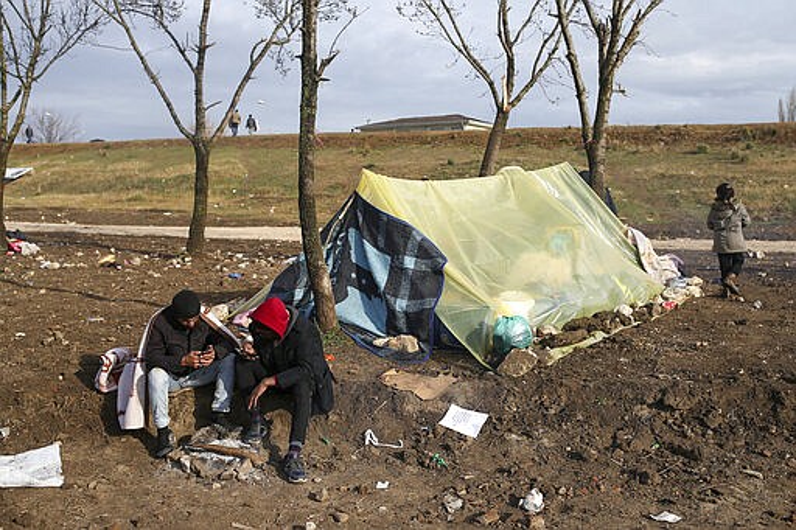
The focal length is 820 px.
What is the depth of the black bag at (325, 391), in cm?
533.2
